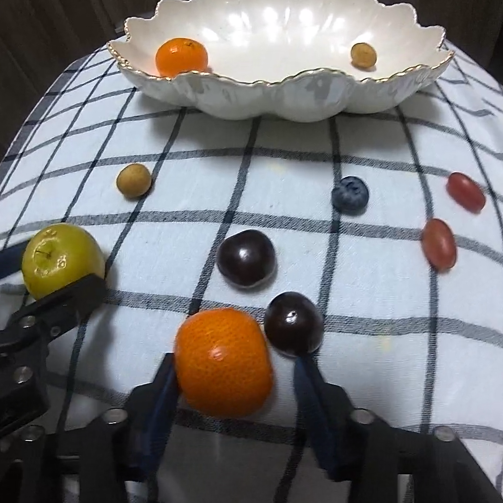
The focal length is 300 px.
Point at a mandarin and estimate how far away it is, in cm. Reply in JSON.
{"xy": [224, 370], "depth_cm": 9.7}
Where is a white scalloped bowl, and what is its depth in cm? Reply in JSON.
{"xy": [277, 42], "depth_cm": 23.6}
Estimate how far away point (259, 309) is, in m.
0.143
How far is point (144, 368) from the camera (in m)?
0.139
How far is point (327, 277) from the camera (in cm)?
14.4
